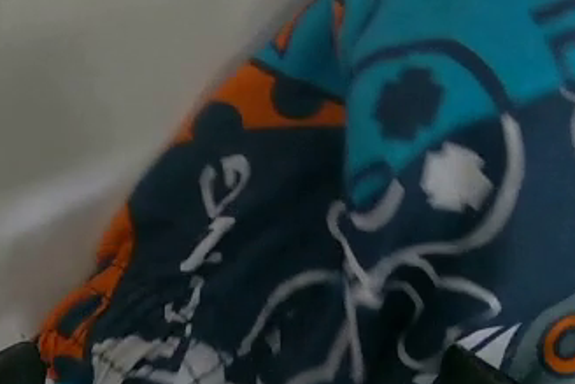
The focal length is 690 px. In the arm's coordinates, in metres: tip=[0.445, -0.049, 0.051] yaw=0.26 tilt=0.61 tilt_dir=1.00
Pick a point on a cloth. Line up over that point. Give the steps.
Cloth: pixel (528, 142)
Going straight down, the gripper lands at: (209, 323)
Offset right in the image: about 0.054 m
Offset up in the image: about 0.046 m
Image right, in the arm's axes = (cos(yaw), sin(yaw)) = (cos(0.26), sin(0.26)) = (0.966, 0.257)
Image up, in the arm's axes = (-sin(yaw), cos(yaw)) = (-0.257, 0.966)
Move = offset right * image right + offset up * image up = 0.054 * (0.966, 0.257) + 0.046 * (-0.257, 0.966) = (0.040, 0.058) m
New position = tip + move = (0.445, -0.049) + (0.040, 0.058) = (0.485, 0.009) m
Length of the move = sqrt(0.040^2 + 0.058^2) = 0.070 m
Already lined up (within 0.02 m)? 0.070 >= 0.02, so no
